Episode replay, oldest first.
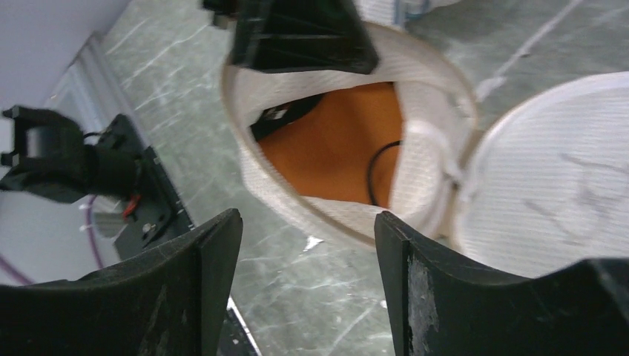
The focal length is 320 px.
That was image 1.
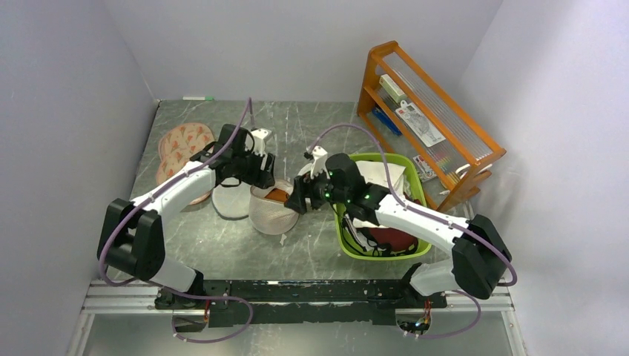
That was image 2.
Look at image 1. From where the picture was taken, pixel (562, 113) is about 8.0 inches away.
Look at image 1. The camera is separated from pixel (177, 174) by 16.1 inches.
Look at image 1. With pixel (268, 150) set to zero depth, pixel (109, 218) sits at 8.2 inches.
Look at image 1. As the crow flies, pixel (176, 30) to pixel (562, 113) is 18.4 inches.
